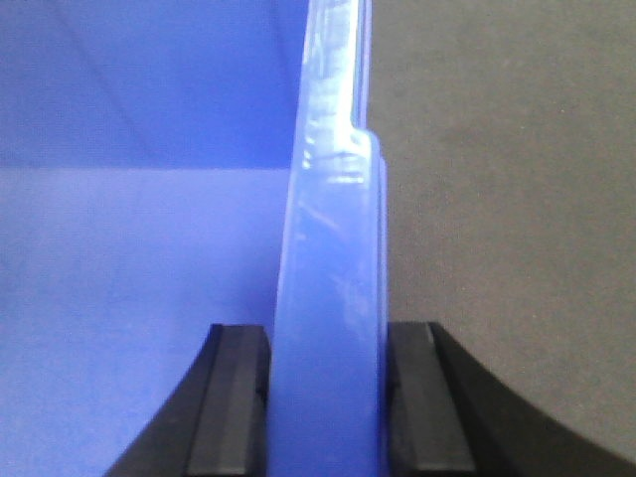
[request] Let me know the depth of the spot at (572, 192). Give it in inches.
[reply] I'd estimate 19.0 inches.
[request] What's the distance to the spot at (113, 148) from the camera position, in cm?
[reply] The spot at (113, 148) sits about 31.3 centimeters away.
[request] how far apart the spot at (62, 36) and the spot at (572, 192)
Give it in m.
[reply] The distance is about 0.448 meters.
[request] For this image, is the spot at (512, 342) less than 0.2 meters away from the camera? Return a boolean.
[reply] false
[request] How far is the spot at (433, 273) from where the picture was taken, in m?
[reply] Roughly 0.446 meters from the viewpoint.
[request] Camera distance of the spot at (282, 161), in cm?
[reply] Maybe 32.2 centimeters.
